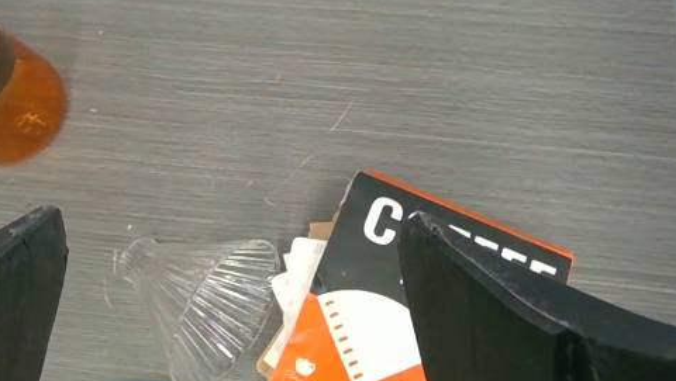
the spot at (135, 238) distance from viewpoint - 0.396 metres.
the spot at (475, 257) depth (from camera) - 0.116 metres.
distance from camera to the spot at (141, 333) - 0.382 metres.
the spot at (554, 70) depth from viewpoint - 0.461 metres.
range to the spot at (373, 24) - 0.456 metres.
camera depth of the spot at (357, 231) - 0.355 metres.
spatial distance the spot at (554, 70) to the spot at (135, 238) - 0.319 metres.
